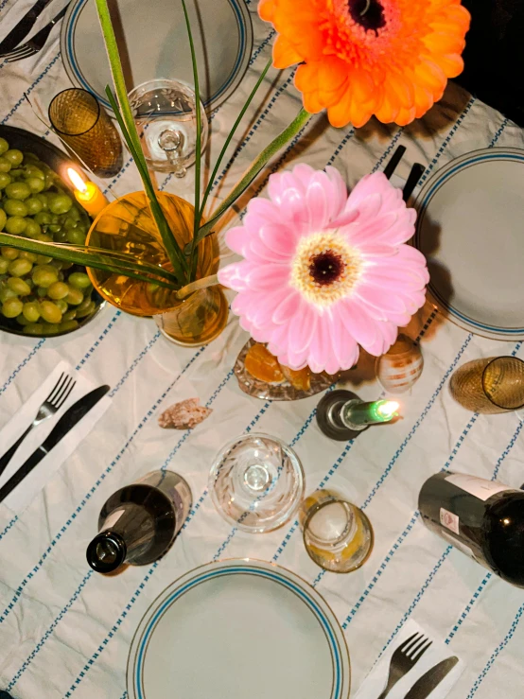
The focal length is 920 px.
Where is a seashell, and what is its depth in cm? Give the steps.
Location: (399, 366)
Edge pixels: (387, 392), (411, 340)
Apparent size = √((411 − 387)² + (392 − 340)²) = 57 px
Real size ≈ 6.3 cm
Depth = focal length × real size / apparent size = 920 × 6.3 / 57 = 101.7 cm
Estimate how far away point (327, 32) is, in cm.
67.2
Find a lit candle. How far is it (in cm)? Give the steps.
Location: (368, 412)
Edge pixels: (340, 416), (398, 408)
Apparent size = √((398 − 340)² + (416 − 408)²) = 59 px
Real size ≈ 5.7 cm
Depth = focal length × real size / apparent size = 920 × 5.7 / 59 = 88.9 cm
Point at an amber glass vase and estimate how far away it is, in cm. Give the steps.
Location: (149, 249)
Edge pixels: (113, 201), (208, 341)
Apparent size = √((208 − 113)² + (341 − 201)²) = 169 px
Real size ≈ 16.3 cm
Depth = focal length × real size / apparent size = 920 × 16.3 / 169 = 88.7 cm
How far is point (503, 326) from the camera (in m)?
1.017
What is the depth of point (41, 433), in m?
1.002
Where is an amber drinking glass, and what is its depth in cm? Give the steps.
Location: (87, 131)
Edge pixels: (60, 93), (116, 173)
Apparent size = √((116 − 60)² + (173 − 93)²) = 98 px
Real size ≈ 10.6 cm
Depth = focal length × real size / apparent size = 920 × 10.6 / 98 = 99.5 cm
